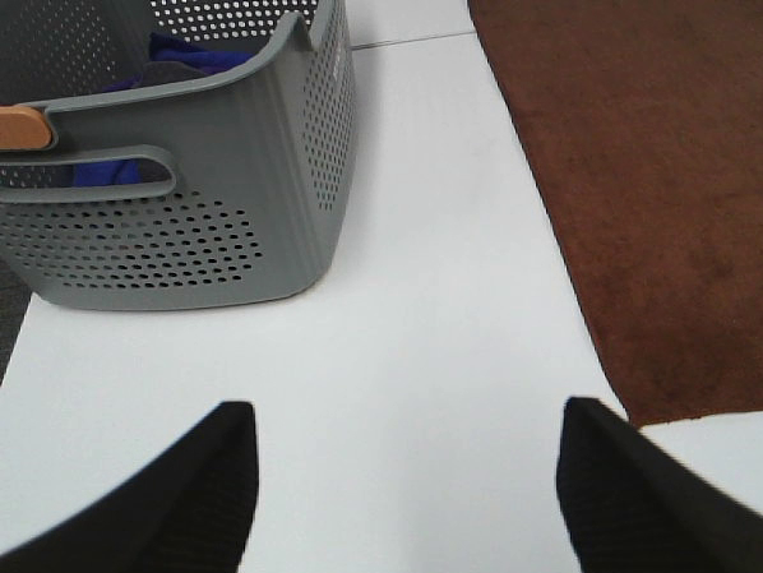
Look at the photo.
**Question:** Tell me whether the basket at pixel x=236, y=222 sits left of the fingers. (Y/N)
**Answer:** Y.

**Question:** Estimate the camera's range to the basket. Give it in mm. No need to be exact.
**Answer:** Roughly 398 mm.

